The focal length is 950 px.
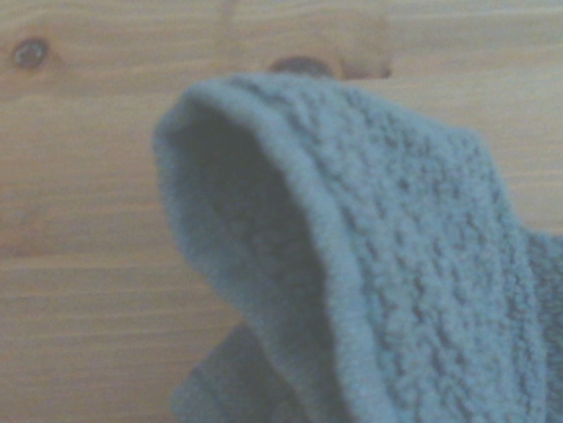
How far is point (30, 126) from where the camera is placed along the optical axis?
0.931 ft

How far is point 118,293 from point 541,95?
139 millimetres

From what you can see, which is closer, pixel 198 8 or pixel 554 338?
pixel 554 338

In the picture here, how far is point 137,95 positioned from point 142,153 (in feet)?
0.062

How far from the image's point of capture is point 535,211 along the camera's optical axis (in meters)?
0.280

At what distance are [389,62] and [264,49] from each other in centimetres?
3.8

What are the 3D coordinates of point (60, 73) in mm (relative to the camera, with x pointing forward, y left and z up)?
(289, 67, 42)

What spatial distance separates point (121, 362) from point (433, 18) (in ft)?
0.462

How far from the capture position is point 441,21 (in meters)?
0.298

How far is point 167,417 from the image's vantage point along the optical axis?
257mm

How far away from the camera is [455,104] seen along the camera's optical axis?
0.949ft

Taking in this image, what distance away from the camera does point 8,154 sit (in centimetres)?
28.1

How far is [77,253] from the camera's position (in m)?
0.271

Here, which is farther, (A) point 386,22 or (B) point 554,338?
(A) point 386,22

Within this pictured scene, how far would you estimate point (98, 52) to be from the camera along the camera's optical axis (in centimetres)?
29.2

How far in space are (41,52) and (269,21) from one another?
7.1 cm

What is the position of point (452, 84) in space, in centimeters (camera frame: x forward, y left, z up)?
(29.1, -5.1, 3.8)

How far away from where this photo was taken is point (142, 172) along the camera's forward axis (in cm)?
28.2

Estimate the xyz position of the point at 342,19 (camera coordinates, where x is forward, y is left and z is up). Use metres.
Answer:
(0.298, -0.019, 0.060)
